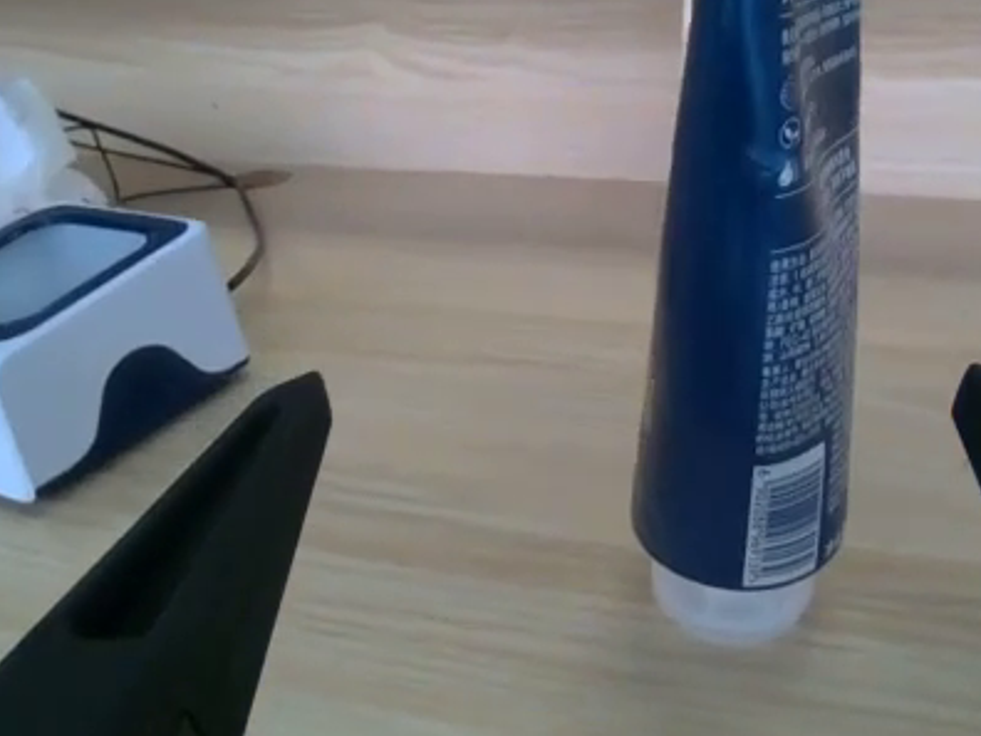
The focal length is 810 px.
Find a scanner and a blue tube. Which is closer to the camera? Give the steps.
Scanner: pixel (13, 343), depth ≈ 26.3 cm
Blue tube: pixel (761, 306), depth ≈ 15.4 cm
Depths: 15.4 < 26.3
Closer to the camera: blue tube
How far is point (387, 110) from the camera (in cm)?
58.8
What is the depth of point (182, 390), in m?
0.33
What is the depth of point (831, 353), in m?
0.17
